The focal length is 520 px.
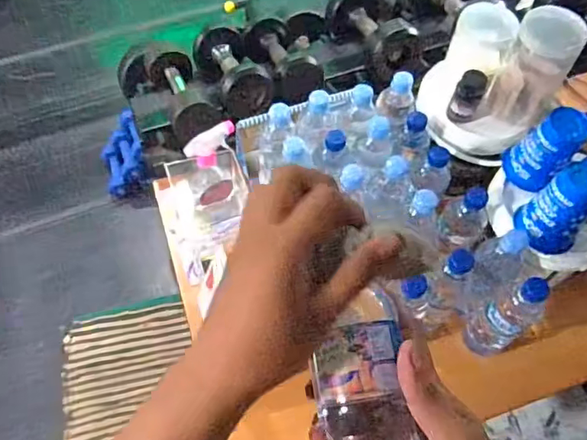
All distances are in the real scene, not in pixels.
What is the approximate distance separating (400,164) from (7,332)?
5.271ft

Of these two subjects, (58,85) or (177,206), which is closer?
(177,206)

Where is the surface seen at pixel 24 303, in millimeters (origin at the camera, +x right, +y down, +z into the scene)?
(-955, 297, 1860)

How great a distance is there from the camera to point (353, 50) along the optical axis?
1192mm

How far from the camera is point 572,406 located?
5.474ft

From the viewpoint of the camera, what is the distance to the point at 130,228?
2.03 m

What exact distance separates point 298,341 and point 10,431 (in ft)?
6.00

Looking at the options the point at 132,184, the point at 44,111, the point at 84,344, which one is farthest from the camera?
the point at 44,111

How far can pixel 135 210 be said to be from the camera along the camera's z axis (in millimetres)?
2038

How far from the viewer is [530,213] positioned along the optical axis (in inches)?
29.22

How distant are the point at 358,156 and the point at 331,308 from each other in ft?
1.91

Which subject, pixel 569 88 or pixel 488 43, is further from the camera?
pixel 569 88

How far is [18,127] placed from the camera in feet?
7.25

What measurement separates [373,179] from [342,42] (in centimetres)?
50.4

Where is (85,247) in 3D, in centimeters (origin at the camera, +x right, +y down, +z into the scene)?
(-79.5, 10.7, 199.9)

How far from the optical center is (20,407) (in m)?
1.77

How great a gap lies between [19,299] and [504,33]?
1753 mm

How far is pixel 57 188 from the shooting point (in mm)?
2238

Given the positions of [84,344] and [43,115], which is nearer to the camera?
[84,344]

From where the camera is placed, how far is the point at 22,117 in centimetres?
220.7

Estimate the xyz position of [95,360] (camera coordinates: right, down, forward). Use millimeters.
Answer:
(-635, 451, 1675)

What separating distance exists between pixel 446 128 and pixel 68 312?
5.244 ft

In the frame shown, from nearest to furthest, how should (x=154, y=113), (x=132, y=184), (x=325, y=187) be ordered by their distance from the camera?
(x=325, y=187) → (x=154, y=113) → (x=132, y=184)
